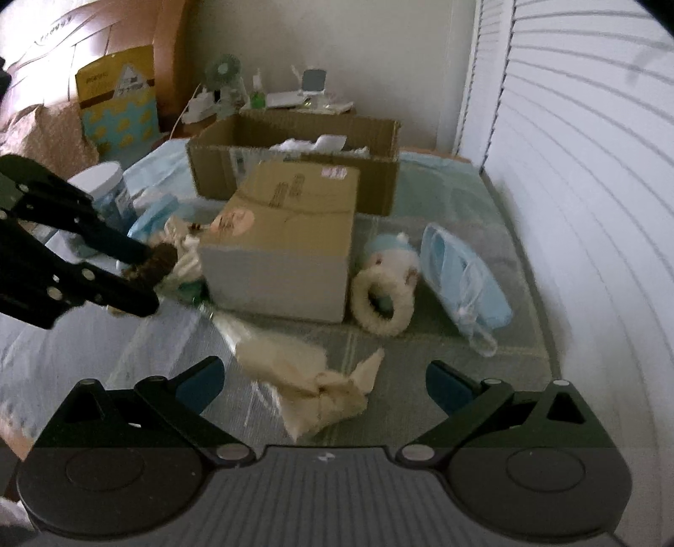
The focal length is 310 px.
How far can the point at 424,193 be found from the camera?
345mm

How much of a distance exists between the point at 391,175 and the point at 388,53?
0.78m

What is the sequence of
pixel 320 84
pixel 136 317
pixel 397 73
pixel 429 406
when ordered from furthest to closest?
pixel 397 73 → pixel 320 84 → pixel 136 317 → pixel 429 406

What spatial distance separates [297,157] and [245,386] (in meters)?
0.21

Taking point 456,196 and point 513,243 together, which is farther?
point 456,196

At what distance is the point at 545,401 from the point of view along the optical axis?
0.234 feet

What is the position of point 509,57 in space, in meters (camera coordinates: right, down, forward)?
(0.276, -0.351, 0.317)

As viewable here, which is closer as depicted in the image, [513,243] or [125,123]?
[513,243]

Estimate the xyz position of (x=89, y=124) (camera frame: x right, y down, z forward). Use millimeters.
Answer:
(-684, -473, 614)

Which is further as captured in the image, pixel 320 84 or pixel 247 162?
pixel 320 84

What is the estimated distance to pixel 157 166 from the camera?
0.42 metres

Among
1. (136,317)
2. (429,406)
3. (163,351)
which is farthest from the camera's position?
(136,317)

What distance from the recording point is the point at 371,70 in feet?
2.61

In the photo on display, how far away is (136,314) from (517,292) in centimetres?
28.4

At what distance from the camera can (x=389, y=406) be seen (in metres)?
0.17

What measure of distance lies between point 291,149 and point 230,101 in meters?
0.60

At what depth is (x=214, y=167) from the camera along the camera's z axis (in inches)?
11.93

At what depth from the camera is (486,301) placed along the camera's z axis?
0.594 ft

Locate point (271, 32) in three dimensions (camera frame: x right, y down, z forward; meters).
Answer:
(-0.180, -0.824, 0.744)

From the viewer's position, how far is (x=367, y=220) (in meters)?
0.30

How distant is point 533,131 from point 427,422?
337 millimetres

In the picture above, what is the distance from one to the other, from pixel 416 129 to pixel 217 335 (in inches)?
37.92

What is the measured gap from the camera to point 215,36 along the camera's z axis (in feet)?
2.50
